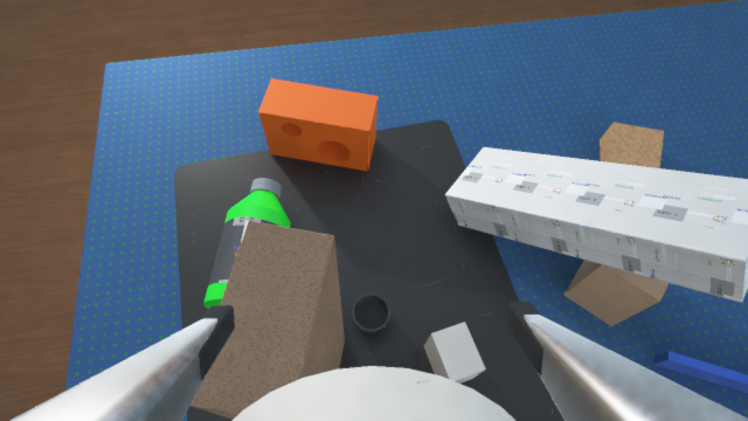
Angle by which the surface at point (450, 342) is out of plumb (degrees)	90 deg
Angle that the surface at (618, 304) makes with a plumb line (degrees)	0 deg
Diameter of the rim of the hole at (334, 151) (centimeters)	3.7 centimetres
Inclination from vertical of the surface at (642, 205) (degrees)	57 deg
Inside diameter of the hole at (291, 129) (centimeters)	2.2 centimetres
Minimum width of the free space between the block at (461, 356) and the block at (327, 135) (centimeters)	20.4 centimetres
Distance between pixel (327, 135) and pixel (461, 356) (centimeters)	25.4 centimetres
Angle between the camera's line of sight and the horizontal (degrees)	62 deg
